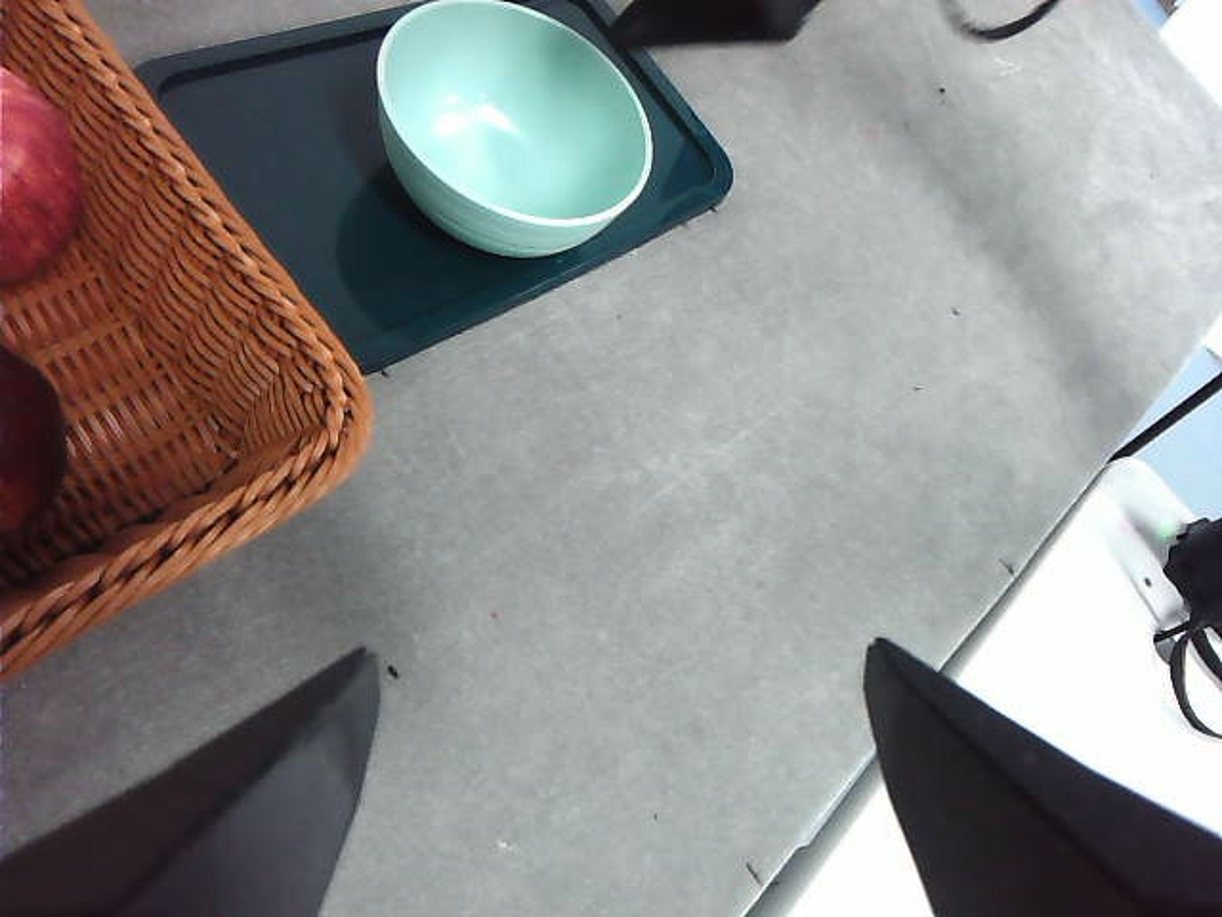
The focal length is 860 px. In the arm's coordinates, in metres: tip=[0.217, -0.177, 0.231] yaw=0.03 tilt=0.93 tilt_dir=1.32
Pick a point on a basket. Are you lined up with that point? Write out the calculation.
Basket: at (218, 409)
Where the gripper would land if it went straight down: (416, 838)
Offset right in the picture: about -0.090 m
Offset up in the picture: about 0.137 m
Picture right, in the arm's axes = (cos(yaw), sin(yaw)) = (cos(0.03), sin(0.03)) = (1.000, 0.030)
Picture up, in the arm's axes = (-sin(yaw), cos(yaw)) = (-0.030, 1.000)
Move = offset right * picture right + offset up * picture up = -0.090 * (1.000, 0.030) + 0.137 * (-0.030, 1.000) = (-0.094, 0.134) m
Goal = tip + move = (0.217, -0.177) + (-0.094, 0.134) = (0.123, -0.043) m
Distance to move = sqrt((-0.094)^2 + 0.134^2) = 0.164 m
Lined up (within 0.02 m)? 0.164 >= 0.02, so no
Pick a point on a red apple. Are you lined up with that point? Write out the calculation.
Red apple: at (41, 172)
Where the gripper would land if it went straight down: (416, 838)
Offset right in the picture: about -0.145 m
Offset up in the picture: about 0.172 m
Picture right, in the arm's axes = (cos(yaw), sin(yaw)) = (cos(0.03), sin(0.03)) = (1.000, 0.030)
Picture up, in the arm's axes = (-sin(yaw), cos(yaw)) = (-0.030, 1.000)
Move = offset right * picture right + offset up * picture up = -0.145 * (1.000, 0.030) + 0.172 * (-0.030, 1.000) = (-0.150, 0.168) m
Goal = tip + move = (0.217, -0.177) + (-0.150, 0.168) = (0.067, -0.009) m
Distance to move = sqrt((-0.150)^2 + 0.168^2) = 0.225 m
Lined up (within 0.02 m)? 0.225 >= 0.02, so no
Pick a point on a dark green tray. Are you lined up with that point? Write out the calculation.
Dark green tray: at (277, 109)
Where the gripper would land if it went straight down: (416, 838)
Offset right in the picture: about -0.097 m
Offset up in the picture: about 0.293 m
Picture right, in the arm's axes = (cos(yaw), sin(yaw)) = (cos(0.03), sin(0.03)) = (1.000, 0.030)
Picture up, in the arm's axes = (-sin(yaw), cos(yaw)) = (-0.030, 1.000)
Move = offset right * picture right + offset up * picture up = -0.097 * (1.000, 0.030) + 0.293 * (-0.030, 1.000) = (-0.106, 0.290) m
Goal = tip + move = (0.217, -0.177) + (-0.106, 0.290) = (0.111, 0.113) m
Distance to move = sqrt((-0.106)^2 + 0.290^2) = 0.309 m
Lined up (within 0.02 m)? 0.309 >= 0.02, so no
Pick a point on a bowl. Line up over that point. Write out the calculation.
Bowl: at (516, 132)
Where the gripper would land if it went straight down: (416, 838)
Offset right in the picture: about 0.009 m
Offset up in the picture: about 0.318 m
Picture right, in the arm's axes = (cos(yaw), sin(yaw)) = (cos(0.03), sin(0.03)) = (1.000, 0.030)
Picture up, in the arm's axes = (-sin(yaw), cos(yaw)) = (-0.030, 1.000)
Move = offset right * picture right + offset up * picture up = 0.009 * (1.000, 0.030) + 0.318 * (-0.030, 1.000) = (-0.001, 0.318) m
Goal = tip + move = (0.217, -0.177) + (-0.001, 0.318) = (0.216, 0.141) m
Distance to move = sqrt((-0.001)^2 + 0.318^2) = 0.318 m
Lined up before the move (within 0.02 m)? 0.318 >= 0.02, so no
